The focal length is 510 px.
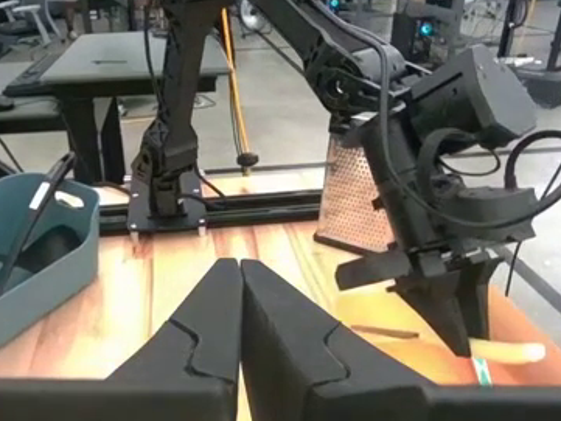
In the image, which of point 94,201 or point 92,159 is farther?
point 92,159

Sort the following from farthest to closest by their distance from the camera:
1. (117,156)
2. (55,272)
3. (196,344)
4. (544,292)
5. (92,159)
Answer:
1. (544,292)
2. (117,156)
3. (92,159)
4. (55,272)
5. (196,344)

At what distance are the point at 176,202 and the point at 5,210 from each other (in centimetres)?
25.5

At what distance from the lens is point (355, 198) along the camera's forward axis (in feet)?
2.458

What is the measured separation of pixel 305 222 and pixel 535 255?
6.221 ft

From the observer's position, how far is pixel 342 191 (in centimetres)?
75.6

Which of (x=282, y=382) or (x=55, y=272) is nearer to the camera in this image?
(x=282, y=382)

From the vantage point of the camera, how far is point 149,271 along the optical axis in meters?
0.703

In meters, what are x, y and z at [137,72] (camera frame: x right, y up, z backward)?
(-0.339, 0.328, -1.147)

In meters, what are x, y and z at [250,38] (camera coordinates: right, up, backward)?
(-0.408, 2.280, -6.610)

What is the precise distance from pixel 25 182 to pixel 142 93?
52.0cm

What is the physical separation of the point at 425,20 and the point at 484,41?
1.976 feet

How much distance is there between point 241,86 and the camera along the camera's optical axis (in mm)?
4746

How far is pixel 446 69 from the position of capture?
0.415m

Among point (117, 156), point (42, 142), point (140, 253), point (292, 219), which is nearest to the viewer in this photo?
point (140, 253)

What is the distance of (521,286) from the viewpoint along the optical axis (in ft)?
7.270

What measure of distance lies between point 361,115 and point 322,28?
0.089m

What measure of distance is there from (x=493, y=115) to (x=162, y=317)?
429 millimetres

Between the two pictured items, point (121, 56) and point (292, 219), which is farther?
point (121, 56)

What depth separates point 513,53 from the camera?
506.6 centimetres

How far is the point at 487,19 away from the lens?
5.545 metres

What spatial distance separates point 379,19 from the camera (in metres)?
6.446

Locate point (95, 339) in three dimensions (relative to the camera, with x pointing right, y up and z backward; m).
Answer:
(-0.221, -0.155, -0.579)
